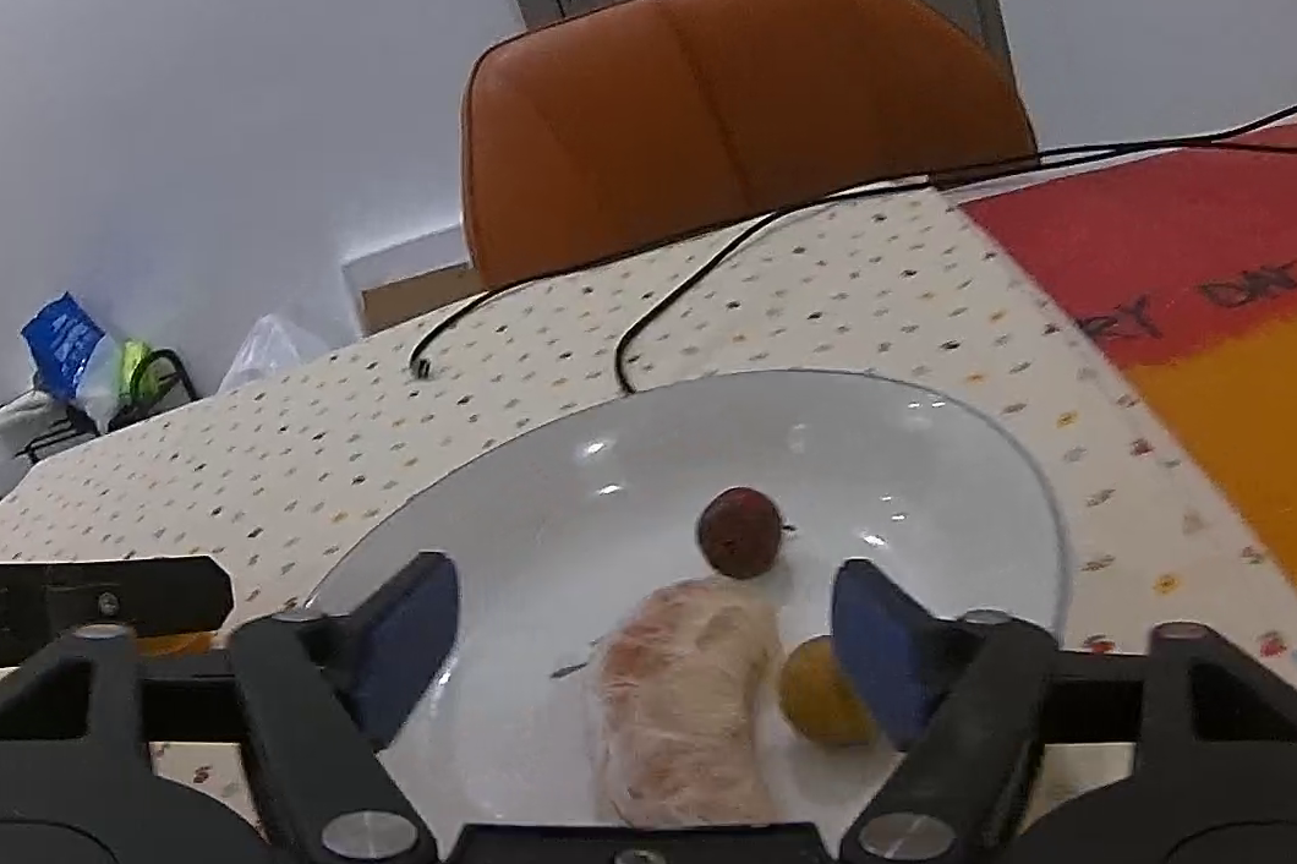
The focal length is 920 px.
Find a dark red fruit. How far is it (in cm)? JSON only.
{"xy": [739, 531], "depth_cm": 25.0}
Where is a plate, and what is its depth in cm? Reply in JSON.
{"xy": [569, 520], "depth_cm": 29.3}
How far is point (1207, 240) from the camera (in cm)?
36.4
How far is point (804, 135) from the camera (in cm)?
72.8
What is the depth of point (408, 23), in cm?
162.8
